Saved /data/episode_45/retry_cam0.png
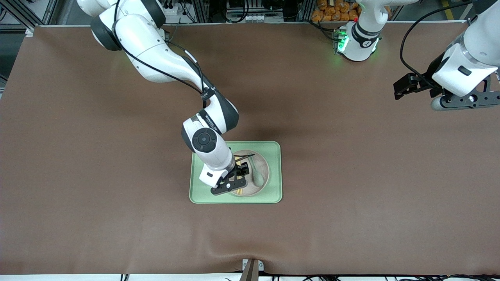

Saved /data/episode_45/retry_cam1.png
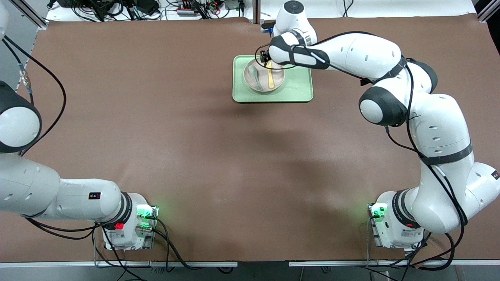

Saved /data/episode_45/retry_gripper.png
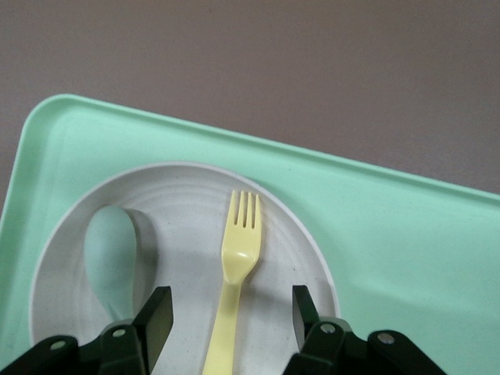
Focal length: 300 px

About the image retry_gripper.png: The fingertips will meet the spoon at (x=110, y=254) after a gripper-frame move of 7.8 centimetres to the left, 1.6 centimetres up and 2.8 centimetres forward.
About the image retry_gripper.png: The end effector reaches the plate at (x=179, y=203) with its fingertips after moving 3.8 centimetres to the left, 4.4 centimetres up and 4.9 centimetres forward.
